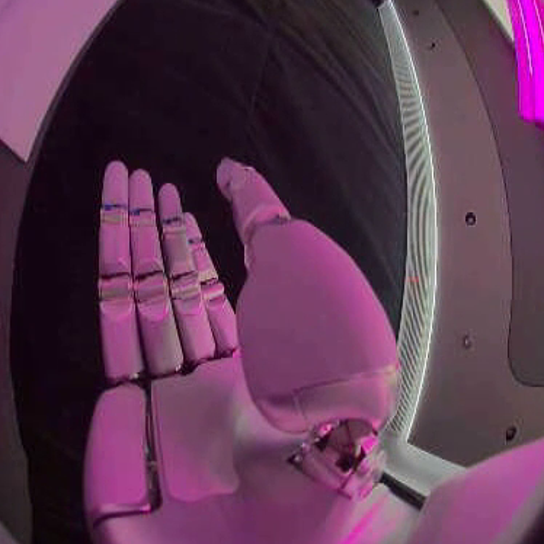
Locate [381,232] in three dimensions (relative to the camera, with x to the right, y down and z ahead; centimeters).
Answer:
(68.0, -18.0, 111.3)

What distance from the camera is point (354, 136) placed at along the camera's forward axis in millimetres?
925

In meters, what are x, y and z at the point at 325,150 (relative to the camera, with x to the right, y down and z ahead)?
(0.241, -0.419, 0.784)

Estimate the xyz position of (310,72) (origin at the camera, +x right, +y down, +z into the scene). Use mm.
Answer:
(202, -741, 727)

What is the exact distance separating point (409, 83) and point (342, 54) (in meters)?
1.238

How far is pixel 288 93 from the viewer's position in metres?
0.657

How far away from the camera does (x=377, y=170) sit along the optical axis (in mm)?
1082

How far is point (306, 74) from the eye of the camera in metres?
0.711

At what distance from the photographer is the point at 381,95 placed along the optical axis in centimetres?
120.5

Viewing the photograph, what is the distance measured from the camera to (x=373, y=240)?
1.045 meters

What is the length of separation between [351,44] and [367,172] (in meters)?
0.829

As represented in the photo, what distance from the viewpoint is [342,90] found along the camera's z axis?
2.860ft

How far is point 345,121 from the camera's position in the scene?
880mm

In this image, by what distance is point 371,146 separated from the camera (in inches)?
41.15
